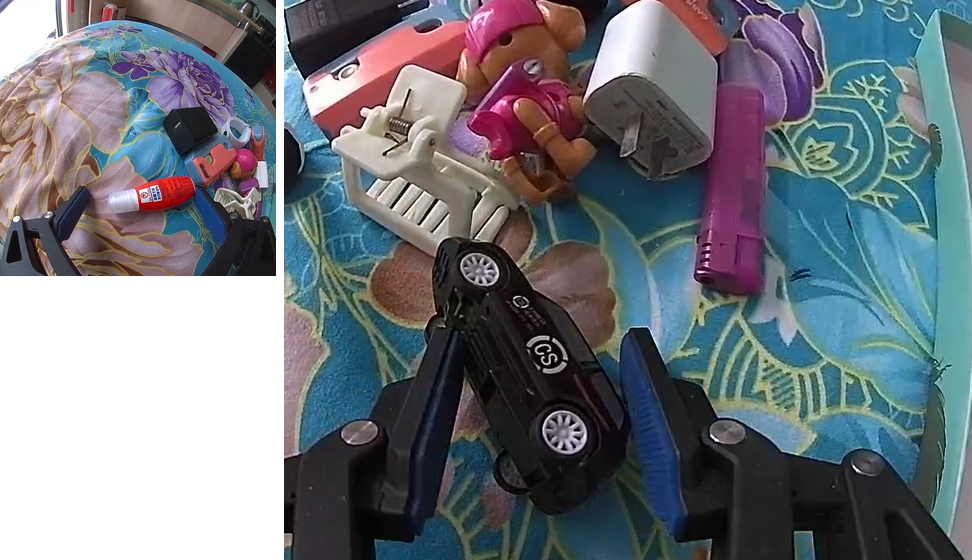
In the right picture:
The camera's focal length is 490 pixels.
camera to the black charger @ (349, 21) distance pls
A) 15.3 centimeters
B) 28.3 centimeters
A
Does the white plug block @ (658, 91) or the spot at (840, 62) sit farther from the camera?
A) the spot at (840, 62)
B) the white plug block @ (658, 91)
A
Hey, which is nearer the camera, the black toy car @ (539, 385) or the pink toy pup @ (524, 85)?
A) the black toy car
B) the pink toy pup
A
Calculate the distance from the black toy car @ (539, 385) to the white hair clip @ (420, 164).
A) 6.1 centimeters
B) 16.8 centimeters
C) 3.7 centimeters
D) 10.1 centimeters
A
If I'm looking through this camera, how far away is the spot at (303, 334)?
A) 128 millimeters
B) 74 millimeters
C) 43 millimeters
A
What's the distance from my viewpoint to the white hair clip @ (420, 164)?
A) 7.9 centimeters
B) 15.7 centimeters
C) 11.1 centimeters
C
